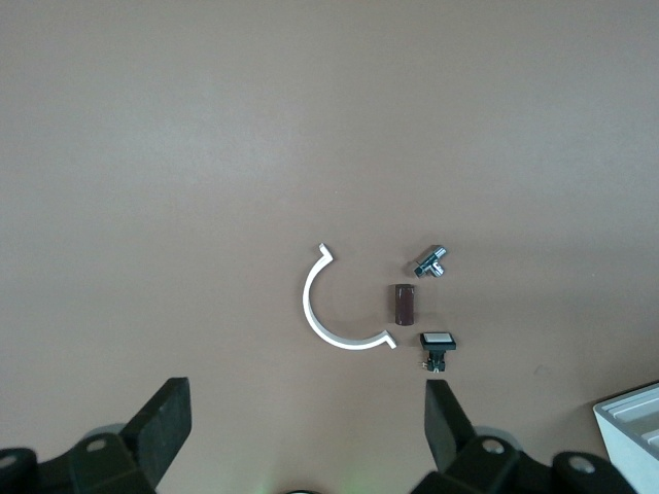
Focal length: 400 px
What's the z-distance of point column 471, row 142 from the camera?
1) 0.60 metres
2) 2.43 metres
3) 1.21 metres
-> 1
Compute the depth of point column 176, row 414 in camera coordinates.
1) 0.06 metres
2) 0.14 metres
-> 2
What's the camera's distance to point column 352, row 47?
1) 0.13 metres
2) 0.58 metres
3) 0.27 metres
-> 2
I'd like the distance from the camera to point column 274, row 172.
1) 0.26 metres
2) 0.61 metres
3) 0.40 metres
4) 0.17 metres
-> 2
What is the distance between the camera and point column 198, row 341?
1) 0.66 metres
2) 0.36 metres
-> 1
